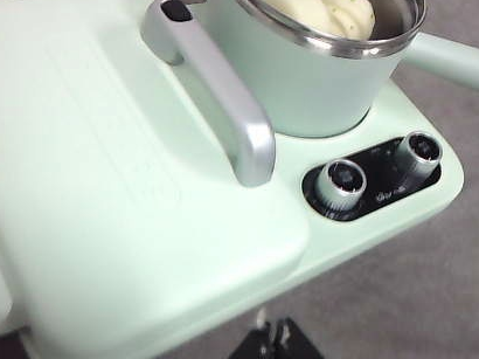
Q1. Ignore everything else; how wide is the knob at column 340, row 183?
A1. Approx. 33mm

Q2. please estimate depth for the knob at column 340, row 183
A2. Approx. 366mm

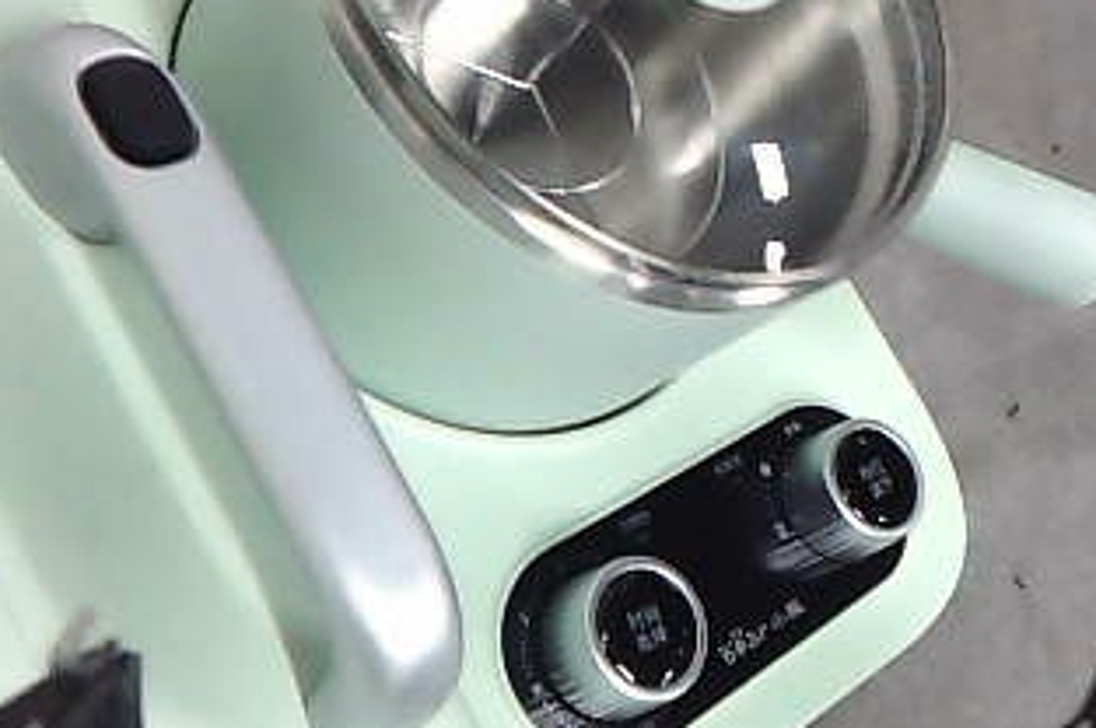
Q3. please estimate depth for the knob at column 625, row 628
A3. Approx. 346mm

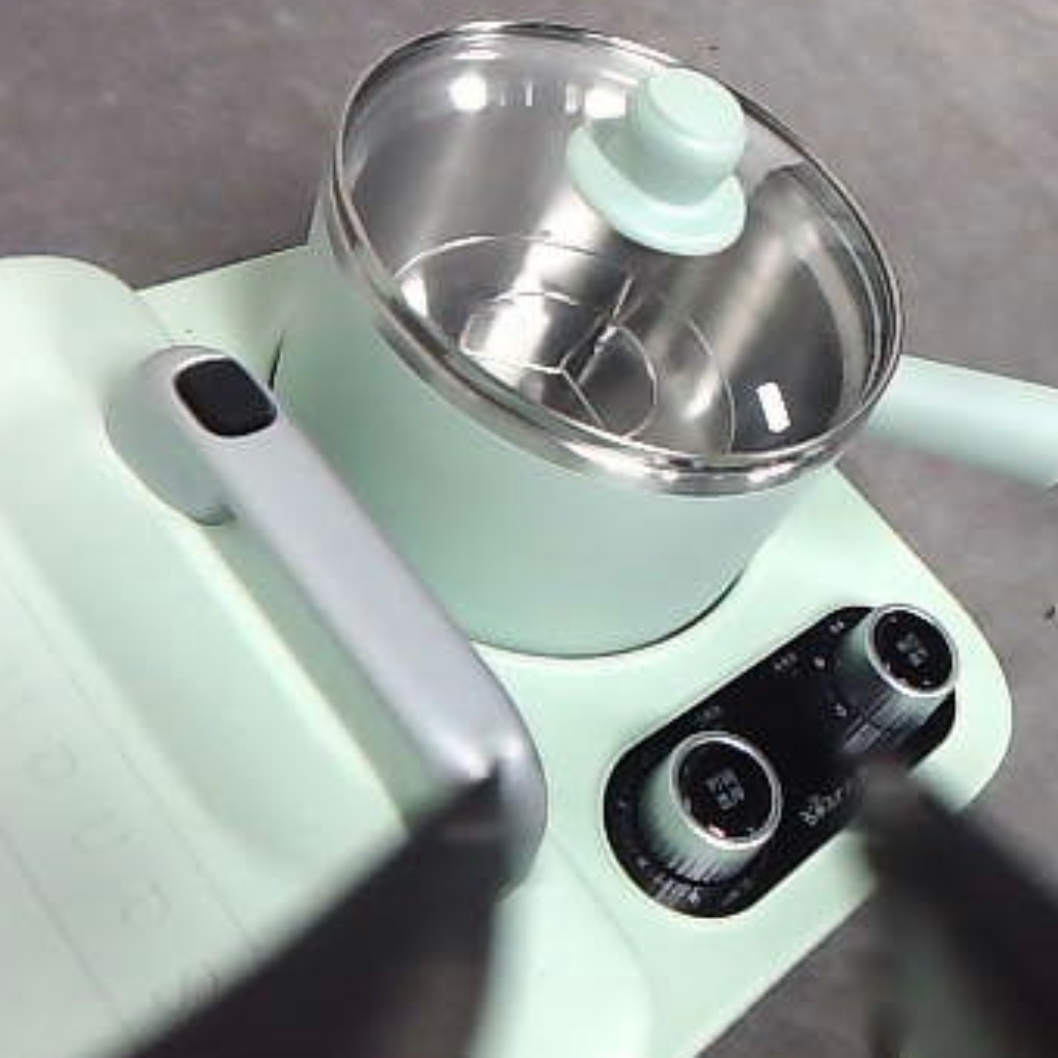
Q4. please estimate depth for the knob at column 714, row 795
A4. Approx. 355mm

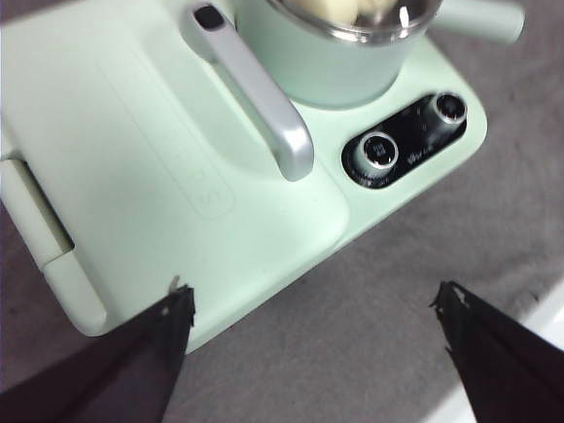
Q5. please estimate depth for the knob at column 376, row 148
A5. Approx. 348mm

